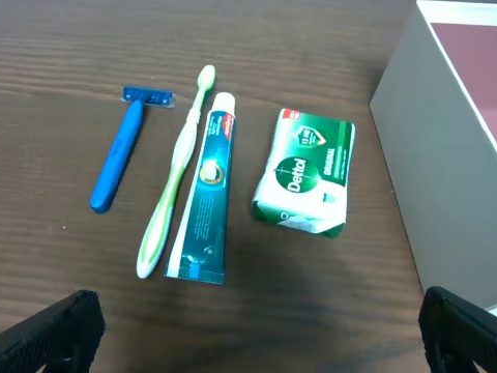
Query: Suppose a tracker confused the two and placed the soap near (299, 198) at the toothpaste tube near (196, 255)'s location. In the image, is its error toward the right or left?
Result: left
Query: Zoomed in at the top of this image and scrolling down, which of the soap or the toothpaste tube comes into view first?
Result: the soap
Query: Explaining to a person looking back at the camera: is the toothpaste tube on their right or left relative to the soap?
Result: right
